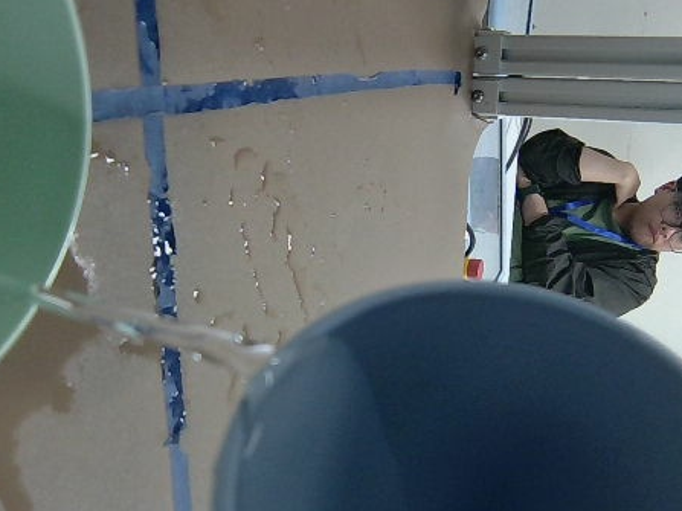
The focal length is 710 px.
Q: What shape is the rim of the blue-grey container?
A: Round.
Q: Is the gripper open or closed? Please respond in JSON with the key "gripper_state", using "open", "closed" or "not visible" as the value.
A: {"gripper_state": "not visible"}
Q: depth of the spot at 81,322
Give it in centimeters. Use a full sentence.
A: In this image, the depth of the spot at 81,322 is roughly 22.4 cm.
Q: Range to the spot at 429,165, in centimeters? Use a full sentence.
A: The picture puts the spot at 429,165 at a depth of 50.9 cm.
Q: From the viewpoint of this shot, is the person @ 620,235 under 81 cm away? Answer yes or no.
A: no
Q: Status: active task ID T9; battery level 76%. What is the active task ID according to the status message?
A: The active task ID is T9.
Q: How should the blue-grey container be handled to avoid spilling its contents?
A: Keep it upright and steady.
